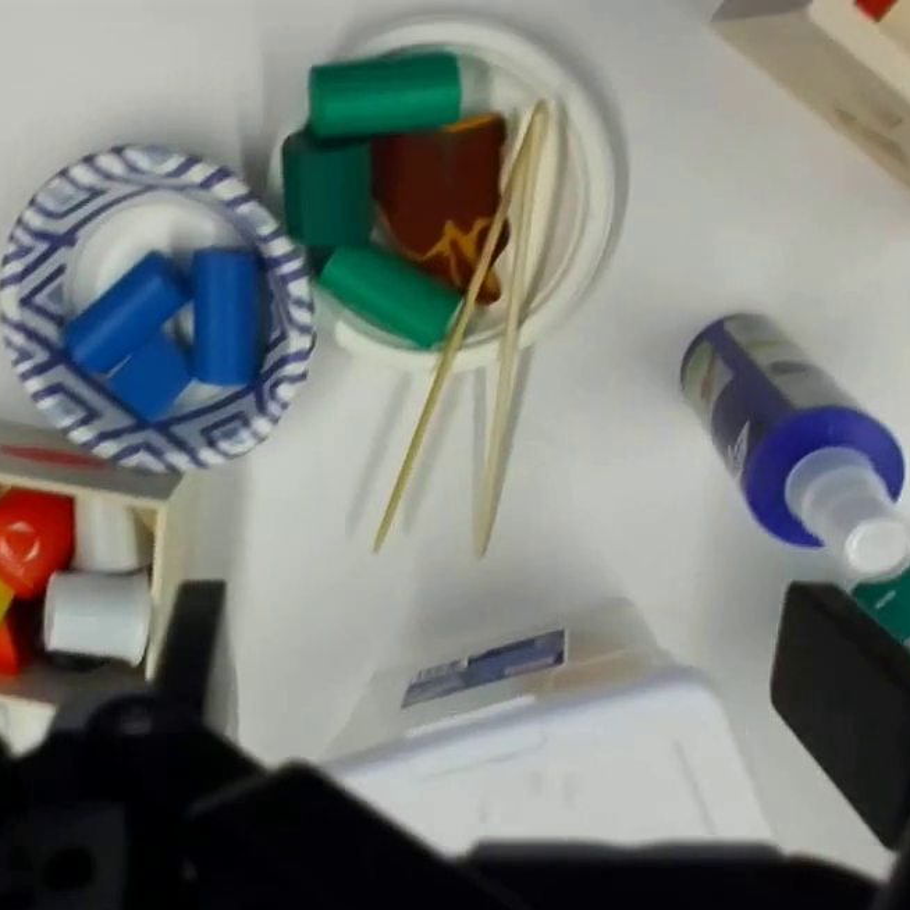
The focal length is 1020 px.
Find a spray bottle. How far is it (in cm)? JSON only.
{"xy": [788, 419], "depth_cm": 35.2}
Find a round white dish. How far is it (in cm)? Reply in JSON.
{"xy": [599, 181], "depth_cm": 45.2}
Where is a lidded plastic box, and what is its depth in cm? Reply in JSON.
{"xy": [567, 778], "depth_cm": 43.3}
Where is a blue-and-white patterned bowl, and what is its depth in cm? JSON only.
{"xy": [38, 278], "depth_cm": 48.3}
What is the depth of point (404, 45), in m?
0.44
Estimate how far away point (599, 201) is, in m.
0.46
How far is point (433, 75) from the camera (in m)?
0.43
